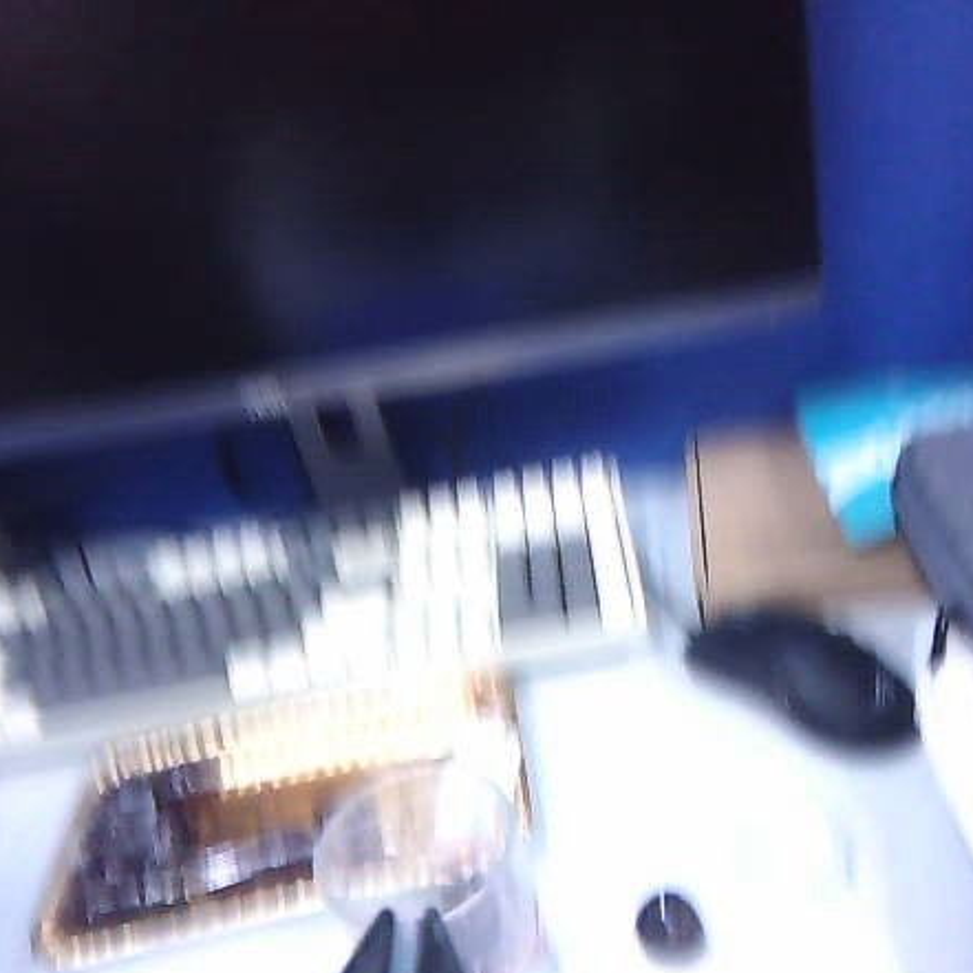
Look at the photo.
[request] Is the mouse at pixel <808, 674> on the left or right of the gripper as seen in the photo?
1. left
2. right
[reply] 2
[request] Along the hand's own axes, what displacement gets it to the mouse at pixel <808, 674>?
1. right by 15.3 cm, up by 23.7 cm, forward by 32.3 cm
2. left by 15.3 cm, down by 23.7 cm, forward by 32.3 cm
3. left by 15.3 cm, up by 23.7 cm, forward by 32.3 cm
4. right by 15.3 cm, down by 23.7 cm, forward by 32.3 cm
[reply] 4
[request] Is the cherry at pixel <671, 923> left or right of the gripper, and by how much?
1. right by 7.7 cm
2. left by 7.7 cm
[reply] 1
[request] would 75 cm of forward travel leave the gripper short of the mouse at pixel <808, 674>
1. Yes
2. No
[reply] 2
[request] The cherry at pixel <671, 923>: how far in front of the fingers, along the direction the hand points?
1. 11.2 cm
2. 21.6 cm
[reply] 2
